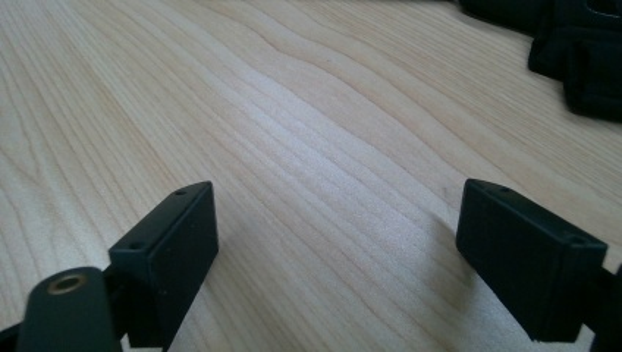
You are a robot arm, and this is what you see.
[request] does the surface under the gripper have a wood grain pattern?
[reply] Yes, light wood grain.
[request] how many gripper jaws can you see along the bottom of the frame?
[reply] There are two gripper jaws.
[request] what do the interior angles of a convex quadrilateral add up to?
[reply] They add up to 360 degrees.
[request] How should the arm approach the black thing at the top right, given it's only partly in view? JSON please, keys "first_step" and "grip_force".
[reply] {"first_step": "move the camera to see all of it before choosing a grasp", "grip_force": "start light"}
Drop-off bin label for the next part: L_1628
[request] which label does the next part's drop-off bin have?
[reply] L_1628
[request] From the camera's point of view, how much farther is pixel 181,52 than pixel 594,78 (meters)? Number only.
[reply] 0.026
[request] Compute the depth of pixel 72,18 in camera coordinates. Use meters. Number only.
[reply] 0.158
